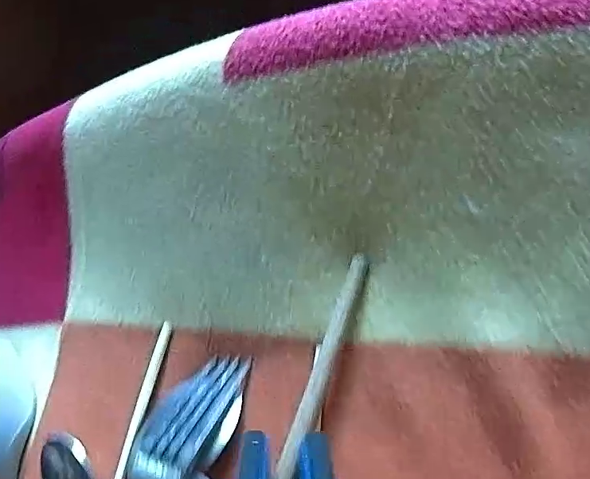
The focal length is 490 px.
### What is the distance between the camera and point (406,297) (cm)?
13 cm.

### So is point (276,456) further from the camera than 6 cm, would you say? Reply YES or NO.
YES

### Say the depth of point (219,375). [cm]
I'd estimate 15 cm.

### Distance of point (313,441) from the lens (cm)?
It's 11 cm away.

### Give me the depth of point (308,126). [cm]
15 cm, roughly.

### What's the distance to point (27,279) from the camera position (cm)?
That's 23 cm.

### From the viewpoint of this shot, is point (22,59) under 47 cm away? Reply YES or NO.
NO

